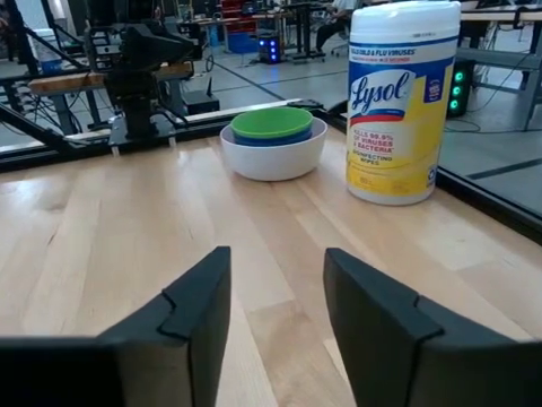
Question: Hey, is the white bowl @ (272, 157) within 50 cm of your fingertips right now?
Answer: yes

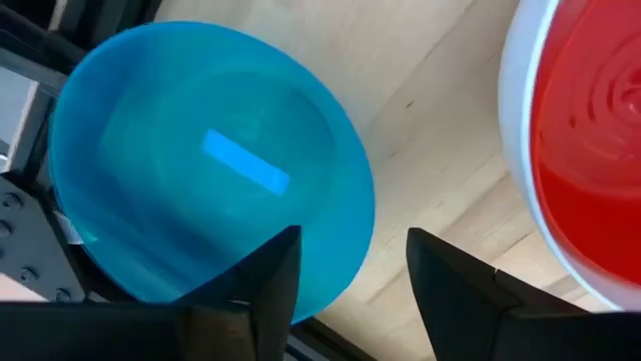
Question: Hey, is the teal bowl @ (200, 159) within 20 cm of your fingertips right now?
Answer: yes

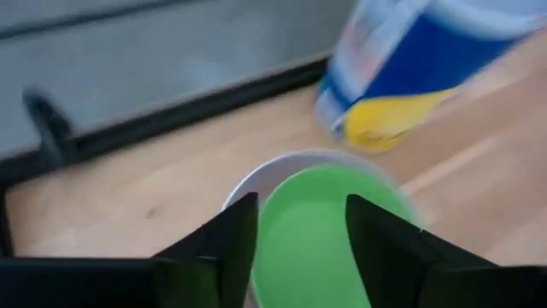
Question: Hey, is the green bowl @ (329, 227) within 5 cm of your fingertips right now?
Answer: no

